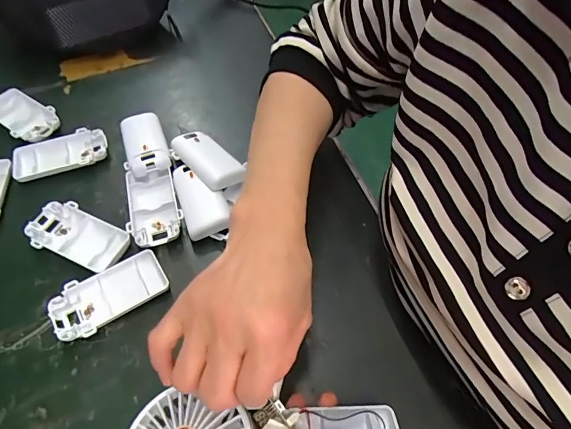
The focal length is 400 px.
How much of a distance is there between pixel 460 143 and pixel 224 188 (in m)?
0.231

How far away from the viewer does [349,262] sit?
0.384 metres

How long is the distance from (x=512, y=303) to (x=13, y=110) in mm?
541

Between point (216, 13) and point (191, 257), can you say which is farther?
point (216, 13)

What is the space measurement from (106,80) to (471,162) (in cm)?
48.1

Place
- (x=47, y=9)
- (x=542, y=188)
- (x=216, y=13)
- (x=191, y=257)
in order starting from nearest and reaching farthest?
(x=542, y=188) → (x=191, y=257) → (x=47, y=9) → (x=216, y=13)

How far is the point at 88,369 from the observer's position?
323 mm

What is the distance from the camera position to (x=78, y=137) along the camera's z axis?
44.8 cm

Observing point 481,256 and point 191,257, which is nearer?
point 481,256

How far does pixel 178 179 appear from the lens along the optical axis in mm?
412

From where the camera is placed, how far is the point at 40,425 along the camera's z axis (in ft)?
0.985

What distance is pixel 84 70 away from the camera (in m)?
0.524

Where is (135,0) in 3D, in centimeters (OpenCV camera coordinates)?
(-19.8, -28.2, 52.8)

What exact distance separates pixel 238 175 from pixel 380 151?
0.346 metres

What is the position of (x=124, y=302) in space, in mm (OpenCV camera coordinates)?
(-136, 74, 340)

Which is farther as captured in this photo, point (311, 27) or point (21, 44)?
point (21, 44)

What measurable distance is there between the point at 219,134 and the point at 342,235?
191 mm

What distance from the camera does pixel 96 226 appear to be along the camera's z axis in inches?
15.04

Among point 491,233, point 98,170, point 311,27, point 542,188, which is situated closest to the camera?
point 542,188

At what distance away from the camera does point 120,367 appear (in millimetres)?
323

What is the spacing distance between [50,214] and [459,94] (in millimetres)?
376

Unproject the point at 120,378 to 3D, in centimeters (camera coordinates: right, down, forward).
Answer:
(-13.1, 13.0, 31.8)

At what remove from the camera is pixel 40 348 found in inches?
13.02
